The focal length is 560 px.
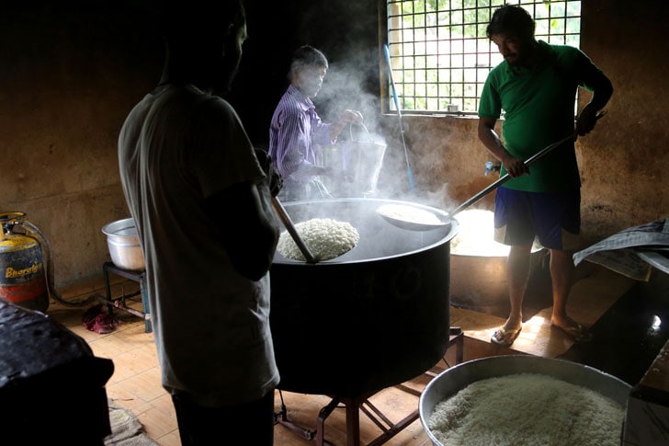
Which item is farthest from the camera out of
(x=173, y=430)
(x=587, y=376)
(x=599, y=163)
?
(x=599, y=163)

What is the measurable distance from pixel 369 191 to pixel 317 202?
6.21ft

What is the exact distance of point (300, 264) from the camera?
2518 millimetres

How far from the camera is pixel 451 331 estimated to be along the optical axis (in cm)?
367

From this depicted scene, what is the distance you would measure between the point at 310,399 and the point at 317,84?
8.69 feet

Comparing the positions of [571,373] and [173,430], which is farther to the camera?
[173,430]

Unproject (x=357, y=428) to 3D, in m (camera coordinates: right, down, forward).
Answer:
(0.12, 1.04, 2.82)

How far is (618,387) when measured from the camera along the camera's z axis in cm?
250

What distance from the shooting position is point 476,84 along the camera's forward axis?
5.80m

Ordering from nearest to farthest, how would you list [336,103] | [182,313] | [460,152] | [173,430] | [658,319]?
[182,313], [173,430], [658,319], [460,152], [336,103]

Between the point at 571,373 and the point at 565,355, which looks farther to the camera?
the point at 565,355

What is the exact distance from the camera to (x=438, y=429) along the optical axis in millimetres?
2469

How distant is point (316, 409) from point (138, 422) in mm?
1070

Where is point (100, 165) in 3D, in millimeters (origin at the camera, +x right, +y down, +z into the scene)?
(-2444, -596, 5992)

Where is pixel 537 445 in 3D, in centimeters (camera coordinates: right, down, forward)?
(83, 92, 226)

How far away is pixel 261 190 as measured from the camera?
1.67m

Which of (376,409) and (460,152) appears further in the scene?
(460,152)

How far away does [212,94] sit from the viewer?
1665 millimetres

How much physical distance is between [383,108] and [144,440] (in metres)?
4.50

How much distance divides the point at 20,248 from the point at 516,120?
13.2 feet

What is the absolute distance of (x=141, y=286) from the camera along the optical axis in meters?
4.62

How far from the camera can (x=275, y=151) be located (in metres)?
5.00

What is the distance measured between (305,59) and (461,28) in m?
1.99
